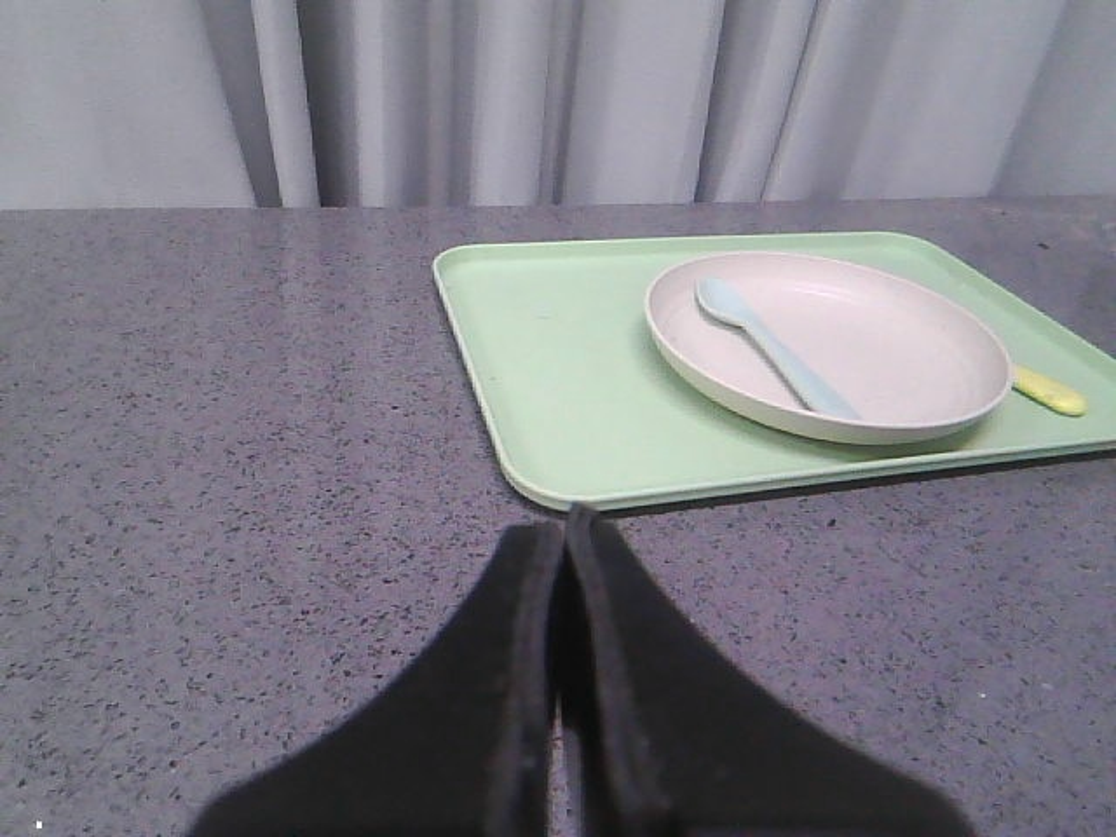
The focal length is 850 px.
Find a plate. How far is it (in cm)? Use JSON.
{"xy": [916, 365], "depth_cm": 49.2}
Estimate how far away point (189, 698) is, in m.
0.28
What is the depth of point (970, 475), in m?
0.42
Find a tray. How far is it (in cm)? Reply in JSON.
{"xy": [595, 422], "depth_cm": 42.9}
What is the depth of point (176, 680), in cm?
28.5
